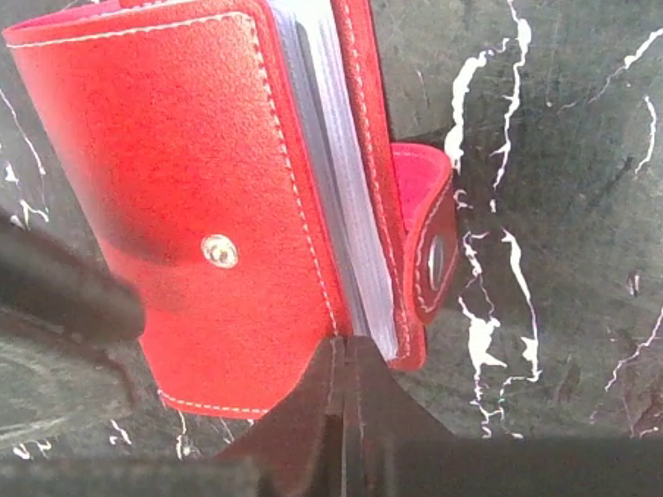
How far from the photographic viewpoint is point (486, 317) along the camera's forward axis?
0.159 meters

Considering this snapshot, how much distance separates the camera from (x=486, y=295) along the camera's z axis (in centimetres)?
15.6

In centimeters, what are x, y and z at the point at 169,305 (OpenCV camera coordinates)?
(-3.9, 1.4, 15.5)

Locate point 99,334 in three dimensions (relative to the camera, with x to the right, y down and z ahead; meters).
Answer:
(-0.047, 0.017, 0.129)

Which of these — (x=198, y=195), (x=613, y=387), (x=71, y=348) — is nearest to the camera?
(x=71, y=348)

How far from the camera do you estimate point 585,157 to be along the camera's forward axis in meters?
0.132

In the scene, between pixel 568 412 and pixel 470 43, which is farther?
pixel 568 412

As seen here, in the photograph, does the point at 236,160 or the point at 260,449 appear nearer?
the point at 260,449

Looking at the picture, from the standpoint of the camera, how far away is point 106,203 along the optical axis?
145mm

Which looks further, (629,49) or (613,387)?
(613,387)

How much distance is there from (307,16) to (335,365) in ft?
0.224

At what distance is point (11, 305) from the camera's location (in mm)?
116

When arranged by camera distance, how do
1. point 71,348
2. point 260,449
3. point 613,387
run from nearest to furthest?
1. point 260,449
2. point 71,348
3. point 613,387

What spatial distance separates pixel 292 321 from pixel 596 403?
0.268 feet

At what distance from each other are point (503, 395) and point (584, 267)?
4.5cm

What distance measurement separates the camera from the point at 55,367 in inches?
4.42

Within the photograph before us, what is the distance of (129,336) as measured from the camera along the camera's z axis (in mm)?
135

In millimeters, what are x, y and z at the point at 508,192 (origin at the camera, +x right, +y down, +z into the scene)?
(40, -12, 142)

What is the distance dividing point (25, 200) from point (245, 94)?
0.373 ft

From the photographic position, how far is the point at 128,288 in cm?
13.6

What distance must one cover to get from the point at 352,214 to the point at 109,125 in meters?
0.054

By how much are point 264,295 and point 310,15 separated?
60 mm

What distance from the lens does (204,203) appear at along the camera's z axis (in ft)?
0.442
